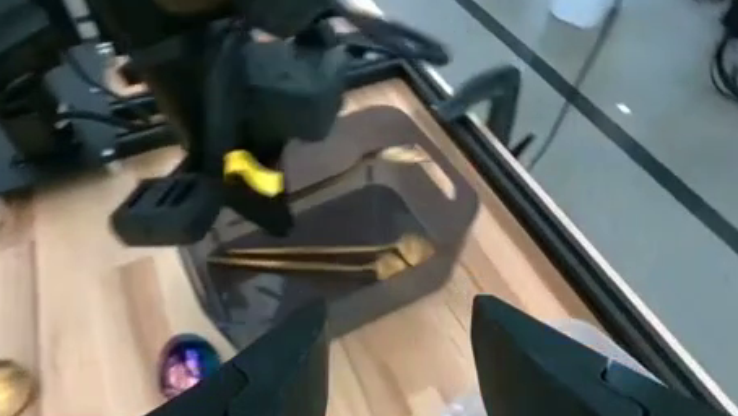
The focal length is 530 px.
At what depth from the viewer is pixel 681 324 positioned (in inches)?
51.67

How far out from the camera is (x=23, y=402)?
34.8 cm

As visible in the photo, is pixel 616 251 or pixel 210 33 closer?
pixel 210 33

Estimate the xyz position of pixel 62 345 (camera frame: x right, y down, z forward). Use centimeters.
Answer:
(-22.9, 10.3, 38.2)

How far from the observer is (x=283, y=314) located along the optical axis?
394 millimetres

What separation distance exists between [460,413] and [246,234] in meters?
0.220

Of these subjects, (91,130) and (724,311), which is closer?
(91,130)

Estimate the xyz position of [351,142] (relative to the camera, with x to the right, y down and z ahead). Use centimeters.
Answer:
(-1.5, -5.6, 45.0)

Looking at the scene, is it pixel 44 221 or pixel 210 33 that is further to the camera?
pixel 44 221

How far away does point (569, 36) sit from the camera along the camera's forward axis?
86.84 inches

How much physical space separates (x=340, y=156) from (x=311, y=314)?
0.370m

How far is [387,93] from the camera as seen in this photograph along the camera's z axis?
56.7 centimetres

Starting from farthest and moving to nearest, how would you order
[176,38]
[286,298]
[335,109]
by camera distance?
[286,298] > [335,109] > [176,38]

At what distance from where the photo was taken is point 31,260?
43.5cm

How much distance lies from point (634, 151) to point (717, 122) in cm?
36.3

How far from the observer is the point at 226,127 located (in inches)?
11.01

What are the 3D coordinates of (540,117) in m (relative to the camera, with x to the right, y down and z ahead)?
(0.601, -0.315, 1.860)

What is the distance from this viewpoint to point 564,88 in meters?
1.965

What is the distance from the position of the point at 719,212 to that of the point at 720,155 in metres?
0.272

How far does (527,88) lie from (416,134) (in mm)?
1675

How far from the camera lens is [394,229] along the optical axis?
444 mm

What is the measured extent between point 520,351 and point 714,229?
1725 mm

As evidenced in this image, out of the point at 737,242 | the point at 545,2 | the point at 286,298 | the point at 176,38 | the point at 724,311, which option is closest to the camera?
the point at 176,38
